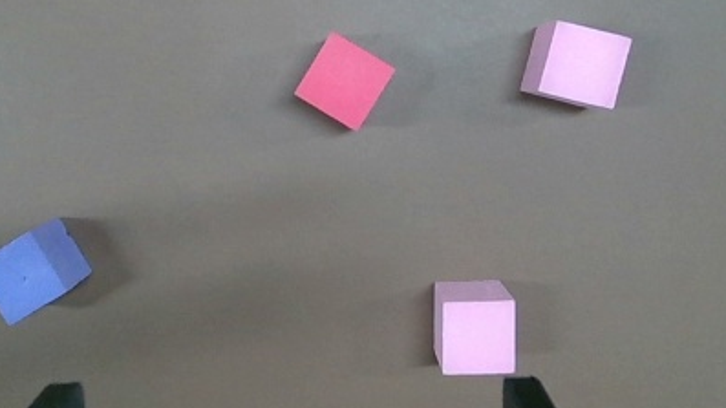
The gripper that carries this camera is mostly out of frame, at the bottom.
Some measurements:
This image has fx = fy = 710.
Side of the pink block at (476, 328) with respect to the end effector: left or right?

right

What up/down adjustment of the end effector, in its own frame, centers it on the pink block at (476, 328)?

down 15.1 cm

